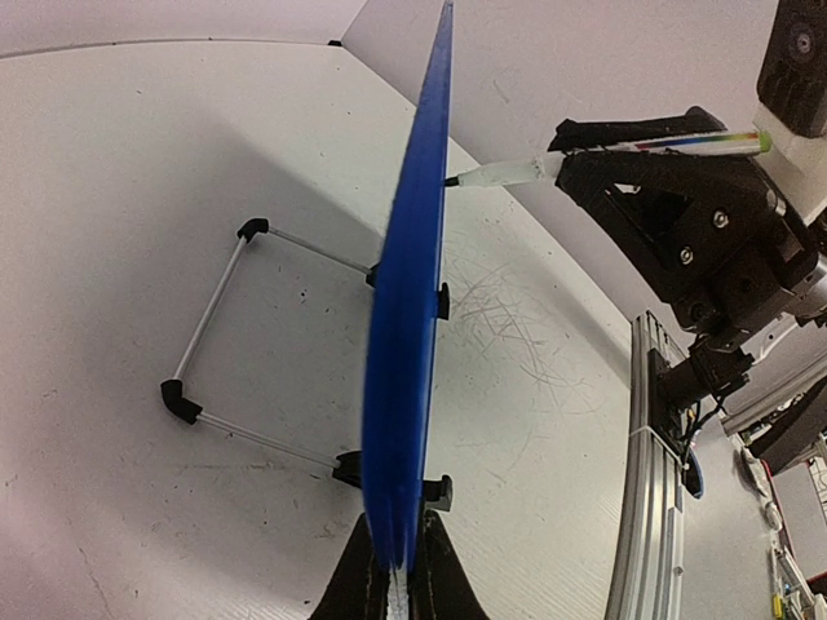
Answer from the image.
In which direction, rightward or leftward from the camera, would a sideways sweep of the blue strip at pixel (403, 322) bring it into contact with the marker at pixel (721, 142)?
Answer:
rightward
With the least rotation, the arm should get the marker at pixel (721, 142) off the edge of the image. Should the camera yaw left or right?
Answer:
left
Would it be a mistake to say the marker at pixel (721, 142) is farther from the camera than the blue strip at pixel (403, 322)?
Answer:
no
